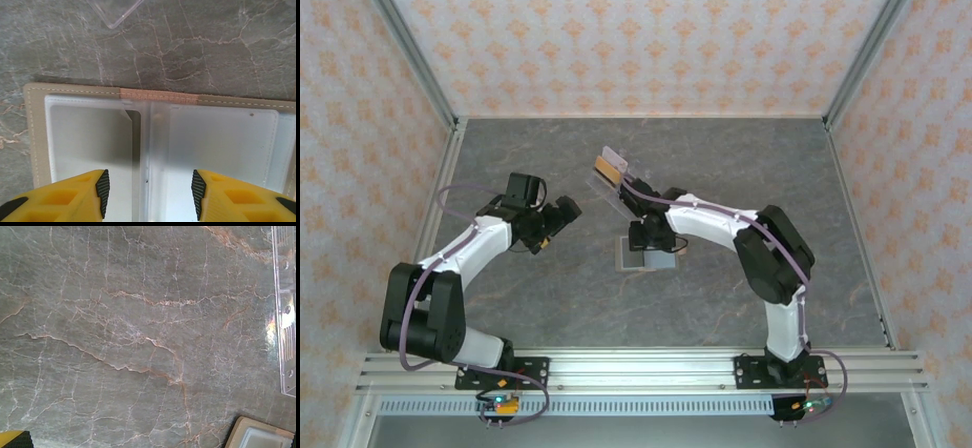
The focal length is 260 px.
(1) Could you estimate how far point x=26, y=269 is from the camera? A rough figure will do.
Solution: 5 in
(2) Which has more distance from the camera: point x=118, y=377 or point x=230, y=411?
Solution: point x=230, y=411
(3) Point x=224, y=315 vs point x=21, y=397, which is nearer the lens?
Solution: point x=21, y=397
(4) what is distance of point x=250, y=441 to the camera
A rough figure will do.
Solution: 9 in
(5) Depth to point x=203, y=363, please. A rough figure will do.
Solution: 7 in
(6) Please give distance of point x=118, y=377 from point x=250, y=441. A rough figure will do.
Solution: 5 in
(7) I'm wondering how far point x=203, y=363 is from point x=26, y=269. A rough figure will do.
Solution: 5 in
